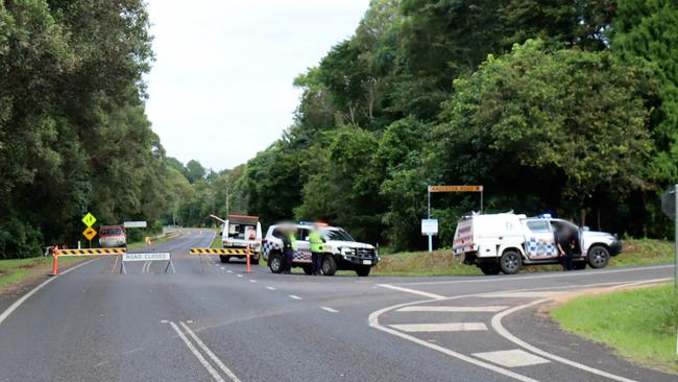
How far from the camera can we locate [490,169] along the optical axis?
31.1 m

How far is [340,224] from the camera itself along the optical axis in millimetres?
49531

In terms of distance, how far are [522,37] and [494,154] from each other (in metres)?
10.6

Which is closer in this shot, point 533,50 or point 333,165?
point 533,50

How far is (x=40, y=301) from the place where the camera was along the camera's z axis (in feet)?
50.6

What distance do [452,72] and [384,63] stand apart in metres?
11.5

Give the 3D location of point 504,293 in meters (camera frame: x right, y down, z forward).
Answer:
(4.07, 2.53, 16.42)

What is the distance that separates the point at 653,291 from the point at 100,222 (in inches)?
2428

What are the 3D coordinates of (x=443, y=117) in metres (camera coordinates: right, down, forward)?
(5.67, -3.98, 36.09)

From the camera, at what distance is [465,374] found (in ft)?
24.7

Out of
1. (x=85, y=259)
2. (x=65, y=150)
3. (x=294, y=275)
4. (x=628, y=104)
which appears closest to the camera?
(x=294, y=275)

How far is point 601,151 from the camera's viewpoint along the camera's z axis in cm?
2831

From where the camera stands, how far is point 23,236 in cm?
4944

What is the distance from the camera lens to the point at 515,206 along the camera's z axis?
102ft

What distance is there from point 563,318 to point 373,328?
3.65 m

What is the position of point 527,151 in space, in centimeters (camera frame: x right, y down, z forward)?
(795, -165, 2817)

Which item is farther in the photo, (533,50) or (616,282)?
(533,50)

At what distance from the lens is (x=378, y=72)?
61000 millimetres

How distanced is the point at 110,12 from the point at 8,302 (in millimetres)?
7399

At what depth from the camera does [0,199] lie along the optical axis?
33.6m

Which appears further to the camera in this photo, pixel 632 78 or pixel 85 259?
pixel 85 259

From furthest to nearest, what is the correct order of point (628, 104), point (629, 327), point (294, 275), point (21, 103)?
1. point (628, 104)
2. point (294, 275)
3. point (21, 103)
4. point (629, 327)

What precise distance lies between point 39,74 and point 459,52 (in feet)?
118
